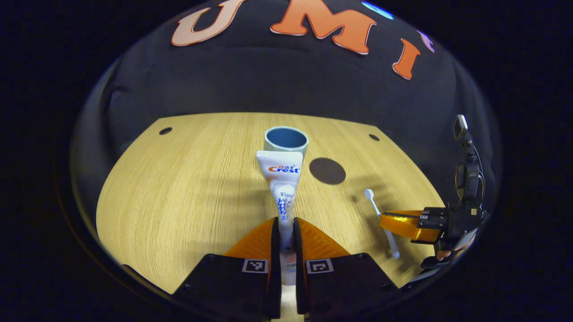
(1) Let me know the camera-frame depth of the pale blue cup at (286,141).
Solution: around 11 inches
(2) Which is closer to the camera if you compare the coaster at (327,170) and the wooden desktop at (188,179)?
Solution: the wooden desktop
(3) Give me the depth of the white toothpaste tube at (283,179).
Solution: around 6 inches
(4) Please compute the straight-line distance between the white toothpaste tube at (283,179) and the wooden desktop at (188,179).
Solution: around 9 inches
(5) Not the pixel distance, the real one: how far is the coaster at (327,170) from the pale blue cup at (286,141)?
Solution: around 5 inches
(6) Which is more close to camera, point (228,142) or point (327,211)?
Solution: point (327,211)
